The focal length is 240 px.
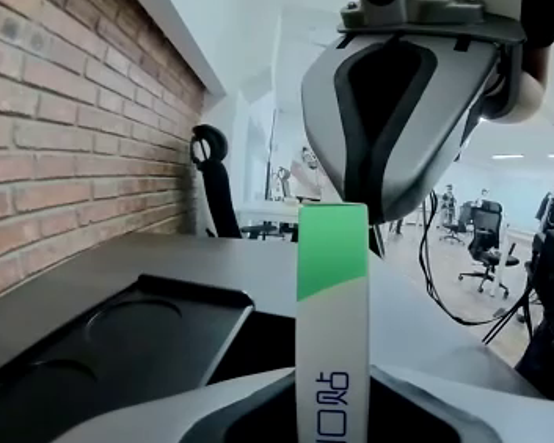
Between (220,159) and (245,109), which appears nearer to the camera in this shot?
(220,159)

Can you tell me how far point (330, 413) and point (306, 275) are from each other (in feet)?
0.162

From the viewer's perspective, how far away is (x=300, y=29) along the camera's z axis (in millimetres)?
2424

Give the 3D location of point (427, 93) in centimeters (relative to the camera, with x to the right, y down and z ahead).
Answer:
(5.6, -5.3, 7.7)

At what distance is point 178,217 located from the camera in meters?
1.141

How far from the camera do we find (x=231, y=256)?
0.611 m

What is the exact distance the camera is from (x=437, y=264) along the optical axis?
107.90 inches

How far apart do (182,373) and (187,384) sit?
0.011 meters

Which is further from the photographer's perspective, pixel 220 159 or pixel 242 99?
pixel 242 99

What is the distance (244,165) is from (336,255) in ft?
5.298

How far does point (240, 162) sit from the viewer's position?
5.139 ft

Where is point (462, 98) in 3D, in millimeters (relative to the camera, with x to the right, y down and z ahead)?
(68, -51, 70)

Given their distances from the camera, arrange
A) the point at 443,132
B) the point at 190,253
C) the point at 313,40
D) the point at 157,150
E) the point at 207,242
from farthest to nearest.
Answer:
the point at 313,40, the point at 157,150, the point at 207,242, the point at 190,253, the point at 443,132

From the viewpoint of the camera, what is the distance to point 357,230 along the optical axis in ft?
0.265

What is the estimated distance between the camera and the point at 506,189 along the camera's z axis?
2.975m

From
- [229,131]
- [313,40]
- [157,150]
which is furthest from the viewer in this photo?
[313,40]

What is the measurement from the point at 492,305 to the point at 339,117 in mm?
2697

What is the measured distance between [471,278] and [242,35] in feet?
10.843

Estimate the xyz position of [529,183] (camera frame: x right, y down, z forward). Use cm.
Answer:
(425.1, -82.8, 265.5)

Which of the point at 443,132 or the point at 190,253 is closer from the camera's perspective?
the point at 443,132

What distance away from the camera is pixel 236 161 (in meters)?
1.447

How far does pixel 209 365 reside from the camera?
0.514ft

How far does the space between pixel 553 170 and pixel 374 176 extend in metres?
5.171
